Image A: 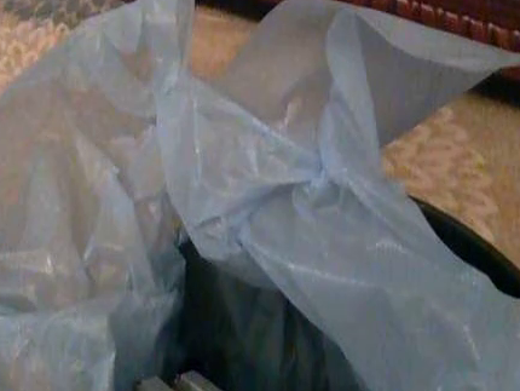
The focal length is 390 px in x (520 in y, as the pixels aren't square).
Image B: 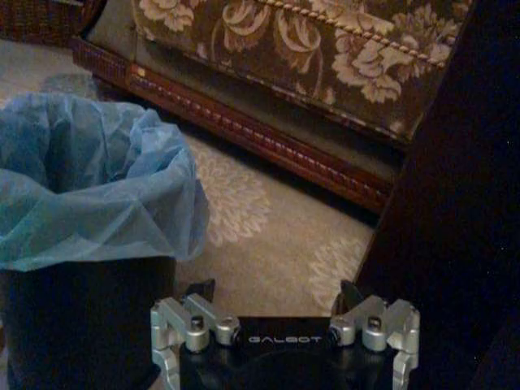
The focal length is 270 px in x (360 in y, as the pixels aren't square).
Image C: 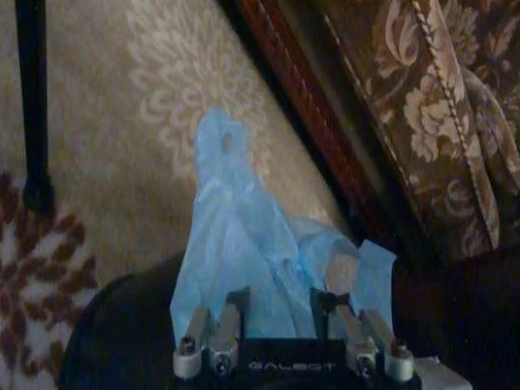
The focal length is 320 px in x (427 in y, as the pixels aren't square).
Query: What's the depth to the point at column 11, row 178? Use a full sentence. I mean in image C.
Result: The depth at the point at column 11, row 178 is 398mm.
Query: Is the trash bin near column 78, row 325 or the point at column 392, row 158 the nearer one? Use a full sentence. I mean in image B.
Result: Of the trash bin near column 78, row 325 and the point at column 392, row 158, the lower depth value goes to the trash bin near column 78, row 325.
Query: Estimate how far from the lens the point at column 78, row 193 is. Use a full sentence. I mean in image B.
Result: From the look of it, the point at column 78, row 193 is 263mm from the camera.
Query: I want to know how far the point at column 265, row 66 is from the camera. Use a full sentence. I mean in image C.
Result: The camera's distance to the point at column 265, row 66 comes out to 1004mm.
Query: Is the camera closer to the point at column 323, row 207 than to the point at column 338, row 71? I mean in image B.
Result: No.
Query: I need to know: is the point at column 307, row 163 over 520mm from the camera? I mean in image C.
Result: Yes.
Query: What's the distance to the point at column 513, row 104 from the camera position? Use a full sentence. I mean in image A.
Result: The z-distance from the camera to the point at column 513, row 104 is 711mm.
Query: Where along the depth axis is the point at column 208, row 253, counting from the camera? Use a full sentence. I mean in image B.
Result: Looking through the camera, the point at column 208, row 253 is about 654mm away.
